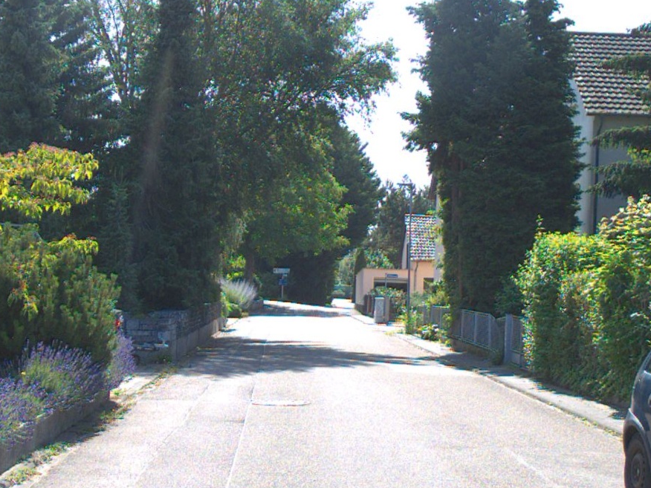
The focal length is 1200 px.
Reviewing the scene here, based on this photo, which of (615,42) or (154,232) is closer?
(154,232)

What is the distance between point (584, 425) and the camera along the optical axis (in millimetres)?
14068

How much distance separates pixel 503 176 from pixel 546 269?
1037 centimetres

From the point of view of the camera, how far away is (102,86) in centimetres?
2802

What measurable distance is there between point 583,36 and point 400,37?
953 centimetres

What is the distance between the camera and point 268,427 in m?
12.5

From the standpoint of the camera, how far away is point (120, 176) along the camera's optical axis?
81.7 ft

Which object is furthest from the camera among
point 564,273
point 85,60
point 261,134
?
point 261,134

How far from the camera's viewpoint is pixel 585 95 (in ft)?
122

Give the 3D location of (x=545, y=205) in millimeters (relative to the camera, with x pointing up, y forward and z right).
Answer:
(965, 32002, 5780)

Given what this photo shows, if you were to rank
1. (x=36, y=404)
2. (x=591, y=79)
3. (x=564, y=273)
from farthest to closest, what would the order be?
1. (x=591, y=79)
2. (x=564, y=273)
3. (x=36, y=404)

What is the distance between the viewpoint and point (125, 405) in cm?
1408

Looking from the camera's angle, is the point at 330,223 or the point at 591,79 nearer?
the point at 591,79

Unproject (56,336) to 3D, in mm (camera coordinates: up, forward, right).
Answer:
(-919, 12406, -2813)

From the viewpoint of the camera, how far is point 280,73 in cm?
3321

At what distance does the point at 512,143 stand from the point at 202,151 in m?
8.28

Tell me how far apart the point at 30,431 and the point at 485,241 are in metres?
23.4

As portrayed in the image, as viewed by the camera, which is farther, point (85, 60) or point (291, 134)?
point (291, 134)

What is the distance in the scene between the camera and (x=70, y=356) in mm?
11877

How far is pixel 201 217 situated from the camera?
92.0 feet

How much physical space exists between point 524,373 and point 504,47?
1203 cm

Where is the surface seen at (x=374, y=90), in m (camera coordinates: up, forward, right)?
(4.28, 35.49, 1.41)

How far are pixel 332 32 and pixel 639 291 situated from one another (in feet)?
53.2
